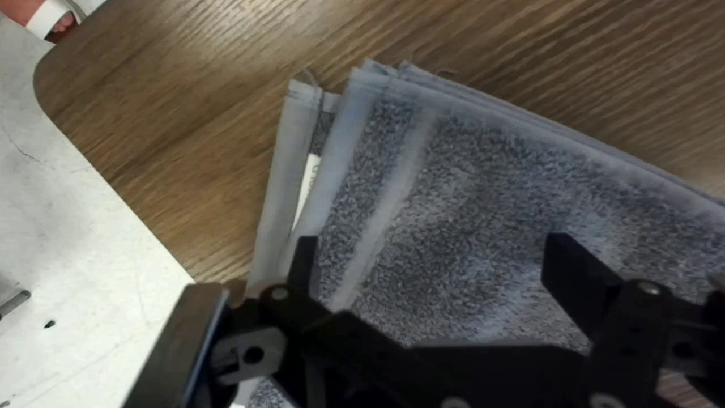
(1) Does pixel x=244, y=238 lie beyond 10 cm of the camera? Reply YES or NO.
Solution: YES.
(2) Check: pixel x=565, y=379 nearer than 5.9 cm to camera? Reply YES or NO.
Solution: NO.
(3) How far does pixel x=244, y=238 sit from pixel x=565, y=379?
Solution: 15.2 cm.
